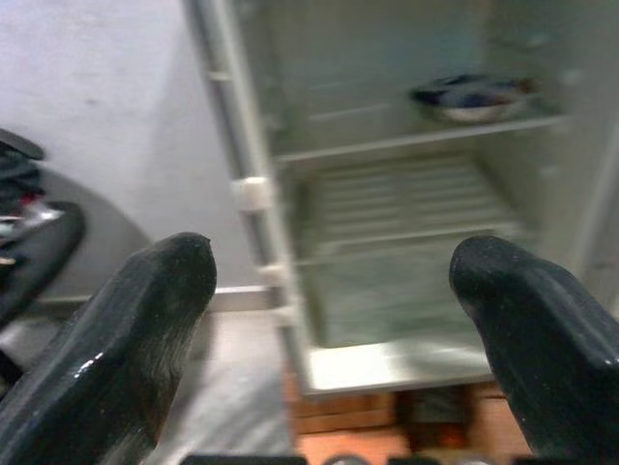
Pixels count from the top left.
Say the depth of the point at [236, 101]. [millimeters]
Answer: 394mm
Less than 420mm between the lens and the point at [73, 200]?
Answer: no
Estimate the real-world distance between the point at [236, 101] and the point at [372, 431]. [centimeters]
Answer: 69.1cm
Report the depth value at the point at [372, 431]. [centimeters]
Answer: 78.6cm
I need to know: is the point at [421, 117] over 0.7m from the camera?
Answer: no
